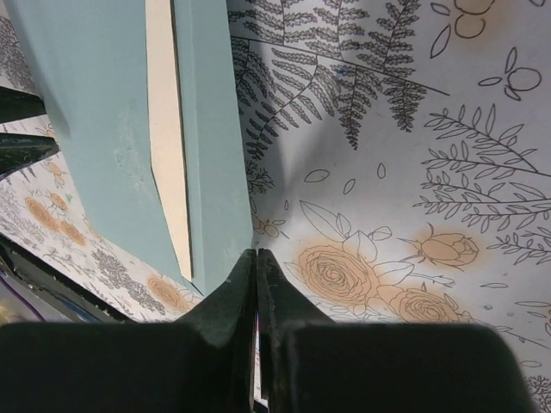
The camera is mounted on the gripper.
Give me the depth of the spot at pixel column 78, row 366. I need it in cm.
It's roughly 3.0cm from the lens.
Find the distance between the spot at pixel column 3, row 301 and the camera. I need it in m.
It's roughly 0.813m from the lens.
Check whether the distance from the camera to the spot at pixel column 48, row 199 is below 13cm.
Nope
